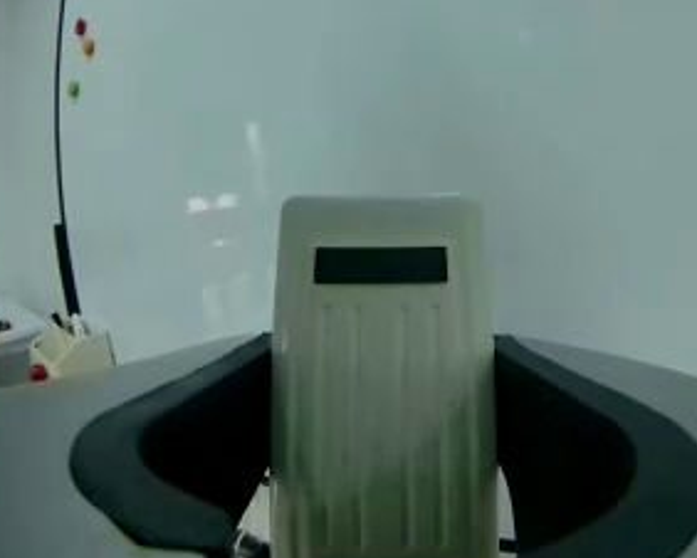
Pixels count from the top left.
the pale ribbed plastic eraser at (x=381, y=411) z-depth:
101mm.
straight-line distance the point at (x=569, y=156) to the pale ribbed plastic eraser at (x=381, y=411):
194mm.
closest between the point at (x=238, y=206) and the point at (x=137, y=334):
The point at (x=238, y=206).
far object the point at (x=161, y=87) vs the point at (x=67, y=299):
The point at (x=67, y=299).
